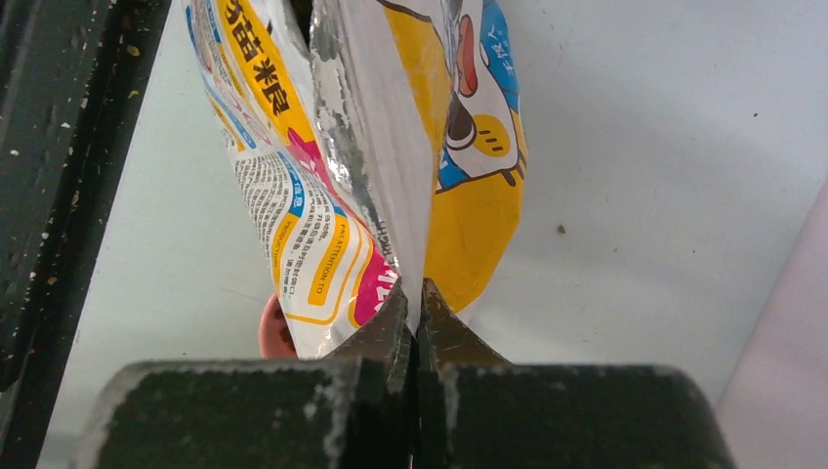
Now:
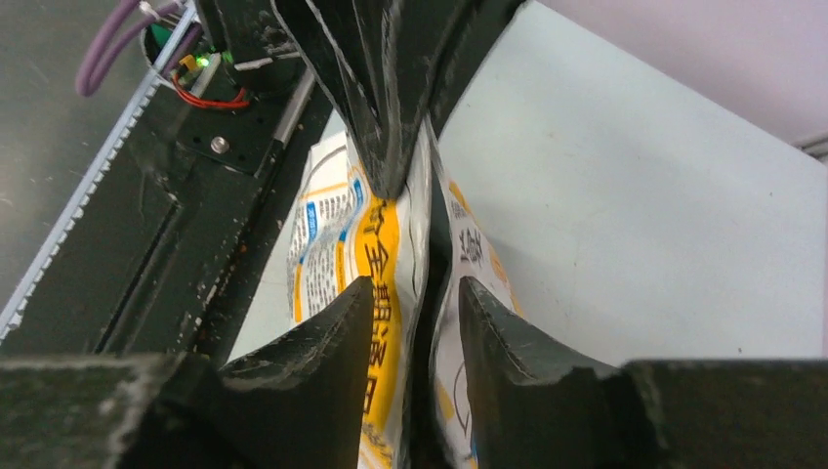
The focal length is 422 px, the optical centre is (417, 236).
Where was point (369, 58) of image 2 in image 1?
out of view
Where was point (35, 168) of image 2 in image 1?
out of view
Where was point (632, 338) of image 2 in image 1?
[632, 85]
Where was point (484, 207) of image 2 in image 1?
out of view
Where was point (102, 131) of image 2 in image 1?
out of view
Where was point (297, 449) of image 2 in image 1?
on the gripper
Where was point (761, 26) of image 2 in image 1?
out of view
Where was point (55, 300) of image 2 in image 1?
out of view
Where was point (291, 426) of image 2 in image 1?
on the gripper
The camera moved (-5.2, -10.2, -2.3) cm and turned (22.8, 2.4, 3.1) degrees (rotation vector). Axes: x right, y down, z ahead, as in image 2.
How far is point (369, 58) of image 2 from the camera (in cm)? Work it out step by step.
In image 1: out of view, so can't triangulate
Depth by eye ~ 12.3 cm
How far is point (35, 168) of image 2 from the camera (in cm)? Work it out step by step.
In image 1: out of view, so can't triangulate
Depth by eye ~ 33.2 cm
